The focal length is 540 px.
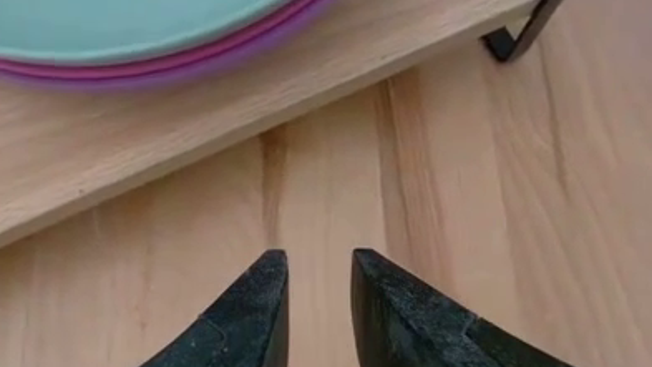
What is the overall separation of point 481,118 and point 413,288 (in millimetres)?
158

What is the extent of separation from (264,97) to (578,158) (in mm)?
132

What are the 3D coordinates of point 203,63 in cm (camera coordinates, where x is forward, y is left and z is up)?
(15.5, 3.6, 3.5)

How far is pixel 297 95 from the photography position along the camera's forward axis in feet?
0.588

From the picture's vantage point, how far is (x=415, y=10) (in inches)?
7.51

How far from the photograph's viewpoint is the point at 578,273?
8.34 inches

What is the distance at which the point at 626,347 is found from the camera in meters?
0.204

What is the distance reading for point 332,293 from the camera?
20.4cm

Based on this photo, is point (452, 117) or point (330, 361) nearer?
point (330, 361)

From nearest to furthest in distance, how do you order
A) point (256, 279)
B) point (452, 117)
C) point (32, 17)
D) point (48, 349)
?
1. point (256, 279)
2. point (32, 17)
3. point (48, 349)
4. point (452, 117)

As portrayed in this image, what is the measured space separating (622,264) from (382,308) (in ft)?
0.548

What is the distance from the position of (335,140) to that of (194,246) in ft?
0.234

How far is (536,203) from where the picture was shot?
0.220 m

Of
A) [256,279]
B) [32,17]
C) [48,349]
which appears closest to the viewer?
[256,279]

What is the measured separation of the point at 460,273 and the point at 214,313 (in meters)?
0.150

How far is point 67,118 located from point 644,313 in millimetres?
218

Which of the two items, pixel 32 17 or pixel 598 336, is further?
pixel 598 336

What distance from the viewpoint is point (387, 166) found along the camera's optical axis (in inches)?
8.70

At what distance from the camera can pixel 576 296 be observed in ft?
0.686

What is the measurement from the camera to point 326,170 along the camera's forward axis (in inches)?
8.62

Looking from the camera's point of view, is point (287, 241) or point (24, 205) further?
point (287, 241)

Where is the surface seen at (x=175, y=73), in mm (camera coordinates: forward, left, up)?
(154, 44, 32)

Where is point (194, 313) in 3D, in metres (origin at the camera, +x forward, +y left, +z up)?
(0.199, 0.050, -0.049)
